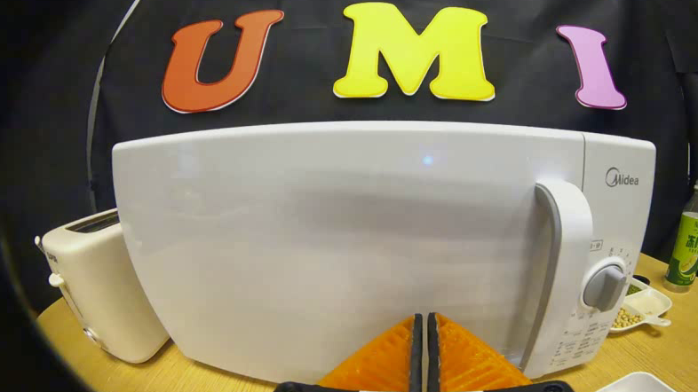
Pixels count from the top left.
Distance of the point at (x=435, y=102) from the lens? 20.1 inches.
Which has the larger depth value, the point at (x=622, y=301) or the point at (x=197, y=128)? The point at (x=197, y=128).
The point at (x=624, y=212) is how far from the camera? 4.5 inches.
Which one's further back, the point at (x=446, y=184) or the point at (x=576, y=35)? The point at (x=576, y=35).
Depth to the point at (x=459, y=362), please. 3.5 inches.
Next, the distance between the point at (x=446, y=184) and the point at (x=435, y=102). 17.5 inches.
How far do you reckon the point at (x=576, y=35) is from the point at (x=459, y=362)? 31.7 inches.
